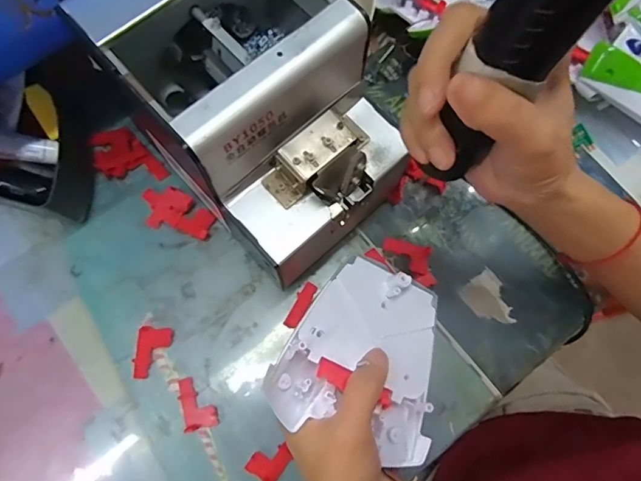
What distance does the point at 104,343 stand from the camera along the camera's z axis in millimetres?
333

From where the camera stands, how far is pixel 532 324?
344 mm

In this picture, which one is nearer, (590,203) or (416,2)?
(590,203)

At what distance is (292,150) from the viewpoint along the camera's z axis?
26.7 centimetres

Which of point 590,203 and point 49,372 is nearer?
point 590,203

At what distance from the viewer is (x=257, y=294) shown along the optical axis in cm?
34.7

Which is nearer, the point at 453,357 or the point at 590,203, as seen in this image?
the point at 590,203

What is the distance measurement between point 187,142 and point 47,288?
0.207m

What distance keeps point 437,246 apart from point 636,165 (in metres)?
0.191

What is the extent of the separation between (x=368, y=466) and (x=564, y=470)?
0.665 feet

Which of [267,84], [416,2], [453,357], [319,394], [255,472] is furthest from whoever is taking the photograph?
[416,2]

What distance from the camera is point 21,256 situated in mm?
350

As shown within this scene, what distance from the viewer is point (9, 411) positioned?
12.63 inches

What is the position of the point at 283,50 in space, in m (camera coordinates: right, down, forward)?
(-0.020, -0.101, 0.238)

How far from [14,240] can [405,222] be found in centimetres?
31.0

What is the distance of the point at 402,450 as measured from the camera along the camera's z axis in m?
0.261

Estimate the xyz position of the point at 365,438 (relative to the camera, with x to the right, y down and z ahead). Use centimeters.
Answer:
(2.4, 10.7, 24.2)

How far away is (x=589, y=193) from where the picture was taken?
9.51 inches

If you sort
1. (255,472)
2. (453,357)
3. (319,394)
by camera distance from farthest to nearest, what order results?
1. (453,357)
2. (255,472)
3. (319,394)

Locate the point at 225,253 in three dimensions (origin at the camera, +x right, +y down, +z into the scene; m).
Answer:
(-0.075, 0.010, 0.356)

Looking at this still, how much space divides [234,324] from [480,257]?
201 millimetres

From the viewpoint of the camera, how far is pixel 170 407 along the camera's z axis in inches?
12.65
